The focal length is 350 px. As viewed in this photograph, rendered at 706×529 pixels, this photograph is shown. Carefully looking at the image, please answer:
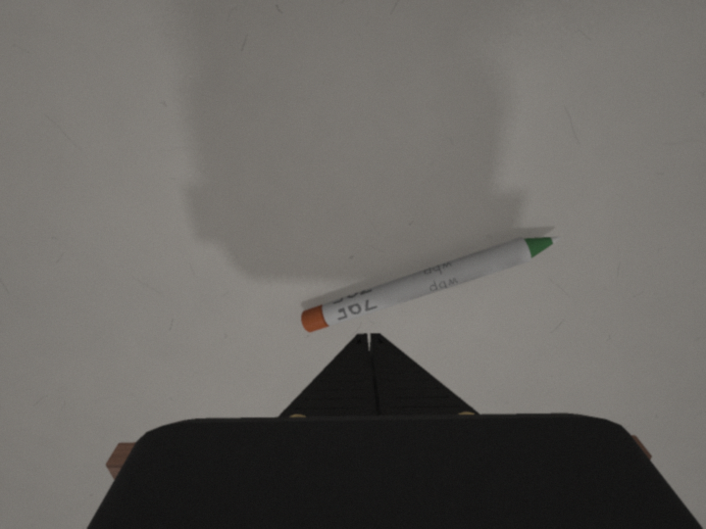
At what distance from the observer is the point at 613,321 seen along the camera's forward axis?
159 mm

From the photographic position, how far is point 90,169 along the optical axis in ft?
0.441

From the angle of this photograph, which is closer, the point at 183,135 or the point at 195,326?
the point at 183,135

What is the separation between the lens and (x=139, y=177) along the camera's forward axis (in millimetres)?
135

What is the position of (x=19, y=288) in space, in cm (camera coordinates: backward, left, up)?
(-16.1, 15.4, -1.1)

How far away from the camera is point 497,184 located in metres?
0.132

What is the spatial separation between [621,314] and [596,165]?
74 mm

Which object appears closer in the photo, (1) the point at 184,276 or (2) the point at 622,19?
(2) the point at 622,19

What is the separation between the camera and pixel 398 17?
4.28 inches

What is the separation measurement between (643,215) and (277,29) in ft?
0.492

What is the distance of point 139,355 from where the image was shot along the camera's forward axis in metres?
0.178

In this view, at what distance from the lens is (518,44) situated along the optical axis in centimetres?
11.1

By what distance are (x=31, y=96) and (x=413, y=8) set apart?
134mm

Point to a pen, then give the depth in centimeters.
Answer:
[426,282], 14.2 centimeters

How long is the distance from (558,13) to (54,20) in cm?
15.9

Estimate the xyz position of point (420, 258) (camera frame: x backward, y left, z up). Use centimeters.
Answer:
(-14.7, -2.8, 0.3)

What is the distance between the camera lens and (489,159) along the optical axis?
128 millimetres
